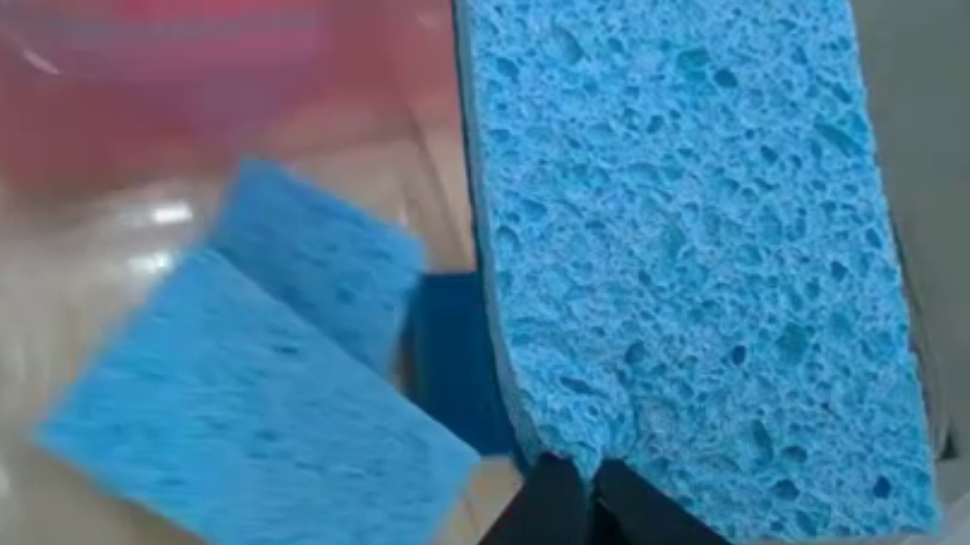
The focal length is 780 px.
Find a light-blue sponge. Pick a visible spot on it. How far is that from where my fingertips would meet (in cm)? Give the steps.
Where the fingertips would meet: at (588, 491), depth ≈ 10.9 cm
Light-blue sponge: at (695, 207), depth ≈ 13.2 cm
Ahead = object depth − fingertip depth = 13.2 − 10.9 = 2.3 cm
Right of the fingertips ≈ 2.0 cm
Down from the fingertips ≈ -4.4 cm
Distance = √(ahead² + right² + down²) = √(2.3² + 2.0² + (-4.4)²) = 5.4 cm
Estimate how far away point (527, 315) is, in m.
0.124
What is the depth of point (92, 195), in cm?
23.0
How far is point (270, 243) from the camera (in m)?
0.235
